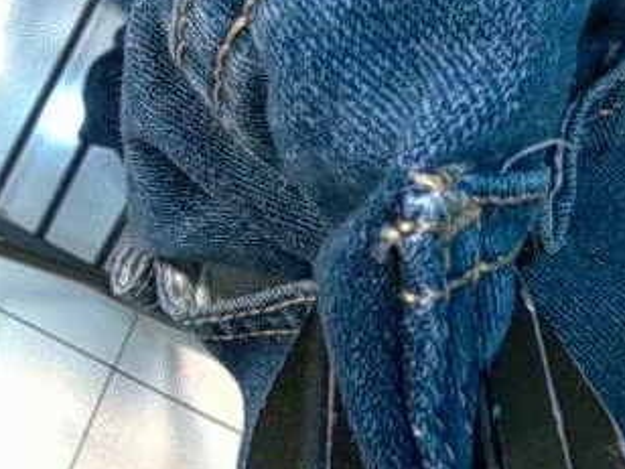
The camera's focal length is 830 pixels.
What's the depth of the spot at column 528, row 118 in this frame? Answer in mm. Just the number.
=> 70
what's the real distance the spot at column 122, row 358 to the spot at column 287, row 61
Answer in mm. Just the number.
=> 960
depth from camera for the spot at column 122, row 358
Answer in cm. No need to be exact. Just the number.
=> 100
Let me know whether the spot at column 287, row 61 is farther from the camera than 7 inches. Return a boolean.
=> False
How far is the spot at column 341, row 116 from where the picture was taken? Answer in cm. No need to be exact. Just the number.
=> 7
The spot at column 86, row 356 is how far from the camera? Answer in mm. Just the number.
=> 1009
